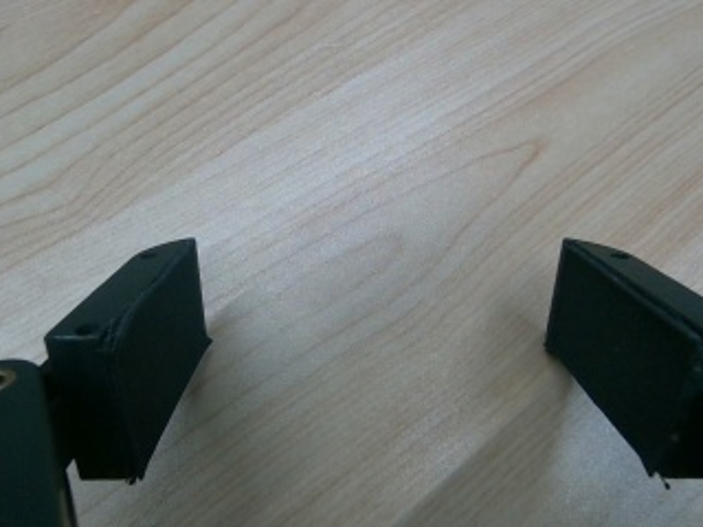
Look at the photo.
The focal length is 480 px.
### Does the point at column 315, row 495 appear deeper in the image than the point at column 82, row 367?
Yes.

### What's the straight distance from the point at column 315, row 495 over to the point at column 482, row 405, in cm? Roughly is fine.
roughly 4 cm

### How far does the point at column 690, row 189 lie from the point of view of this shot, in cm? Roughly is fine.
About 12 cm.

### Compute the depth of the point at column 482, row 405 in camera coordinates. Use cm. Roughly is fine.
Looks like 10 cm.

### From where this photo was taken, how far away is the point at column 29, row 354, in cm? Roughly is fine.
It's about 10 cm away.

